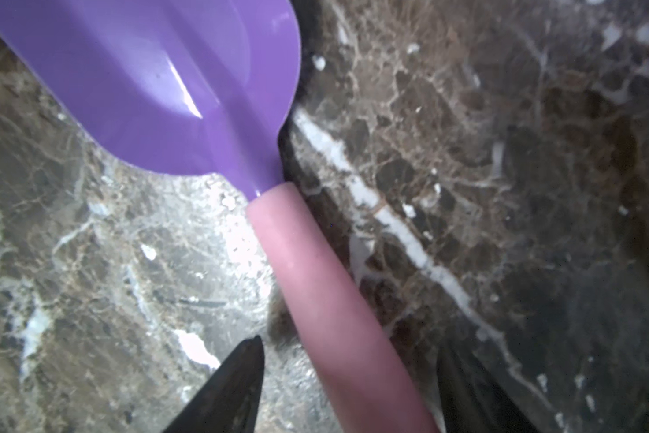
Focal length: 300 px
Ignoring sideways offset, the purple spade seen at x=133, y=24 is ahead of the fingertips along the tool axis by 0.04 m.
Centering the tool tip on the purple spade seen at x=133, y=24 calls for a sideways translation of 0.06 m left.
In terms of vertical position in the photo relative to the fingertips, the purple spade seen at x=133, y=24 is further up.
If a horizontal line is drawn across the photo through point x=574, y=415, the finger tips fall above it.
